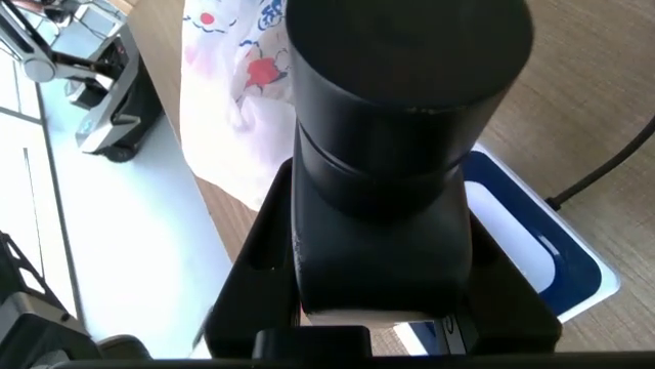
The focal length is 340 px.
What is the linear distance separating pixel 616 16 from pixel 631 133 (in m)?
0.076

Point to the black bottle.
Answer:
(399, 153)

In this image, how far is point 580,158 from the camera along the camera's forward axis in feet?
0.653

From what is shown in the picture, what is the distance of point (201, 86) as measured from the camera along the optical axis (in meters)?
0.295

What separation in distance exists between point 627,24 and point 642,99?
0.051 metres

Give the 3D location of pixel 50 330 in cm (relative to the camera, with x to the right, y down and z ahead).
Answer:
(-38.2, 20.3, 45.9)

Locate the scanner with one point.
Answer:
(537, 256)

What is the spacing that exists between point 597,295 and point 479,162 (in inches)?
3.27

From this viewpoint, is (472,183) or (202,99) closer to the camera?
(472,183)

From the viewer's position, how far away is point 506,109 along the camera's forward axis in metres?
0.228

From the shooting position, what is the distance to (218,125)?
0.990 ft

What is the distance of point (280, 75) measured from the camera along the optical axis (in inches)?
13.76

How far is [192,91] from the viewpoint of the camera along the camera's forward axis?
0.969ft

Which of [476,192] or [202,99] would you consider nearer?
[476,192]

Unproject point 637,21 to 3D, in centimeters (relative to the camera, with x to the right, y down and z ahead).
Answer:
(18.7, -9.8, 20.0)

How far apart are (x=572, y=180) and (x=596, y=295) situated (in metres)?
0.083

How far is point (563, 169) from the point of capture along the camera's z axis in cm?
20.3

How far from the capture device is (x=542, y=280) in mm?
157
